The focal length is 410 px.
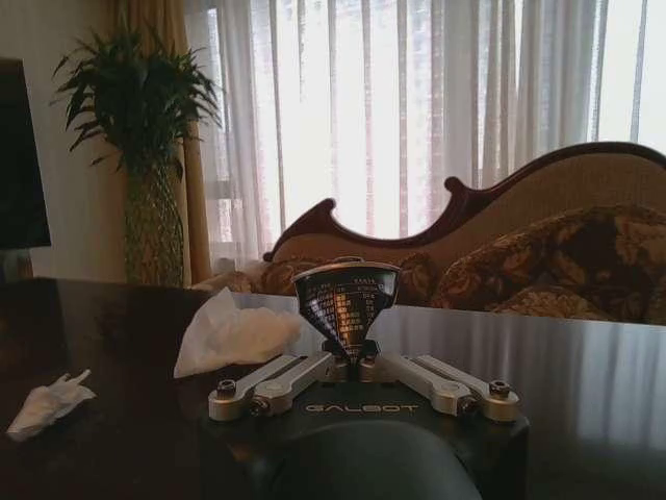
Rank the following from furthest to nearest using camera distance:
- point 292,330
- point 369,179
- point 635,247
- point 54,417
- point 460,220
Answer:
point 369,179
point 460,220
point 635,247
point 292,330
point 54,417

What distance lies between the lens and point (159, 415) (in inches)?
11.56

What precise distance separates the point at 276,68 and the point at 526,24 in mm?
1371

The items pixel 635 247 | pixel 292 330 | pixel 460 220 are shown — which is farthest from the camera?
pixel 460 220

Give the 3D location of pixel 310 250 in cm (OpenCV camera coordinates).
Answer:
(-7.8, -0.9, 184.9)

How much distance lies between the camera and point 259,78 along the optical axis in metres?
2.519

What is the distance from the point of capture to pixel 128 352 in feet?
1.354

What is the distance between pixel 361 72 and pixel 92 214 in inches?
75.38

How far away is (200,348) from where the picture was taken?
14.06 inches

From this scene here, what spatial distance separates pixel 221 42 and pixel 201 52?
0.526ft

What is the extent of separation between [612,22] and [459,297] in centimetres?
157.1

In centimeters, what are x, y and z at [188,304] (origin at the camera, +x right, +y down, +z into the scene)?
(-19.5, 7.3, 57.2)

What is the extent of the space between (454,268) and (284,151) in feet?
4.820

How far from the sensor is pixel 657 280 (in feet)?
3.855

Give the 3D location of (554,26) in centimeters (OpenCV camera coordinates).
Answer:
(109.7, -109.5, 195.7)

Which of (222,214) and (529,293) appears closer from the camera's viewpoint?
(529,293)

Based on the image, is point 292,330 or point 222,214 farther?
point 222,214

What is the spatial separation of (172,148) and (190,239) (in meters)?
0.806

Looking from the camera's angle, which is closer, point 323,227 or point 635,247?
point 635,247

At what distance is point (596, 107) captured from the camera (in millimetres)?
1939

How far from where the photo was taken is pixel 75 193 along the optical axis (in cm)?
252.1

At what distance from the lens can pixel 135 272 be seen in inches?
83.72

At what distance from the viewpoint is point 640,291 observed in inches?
46.86
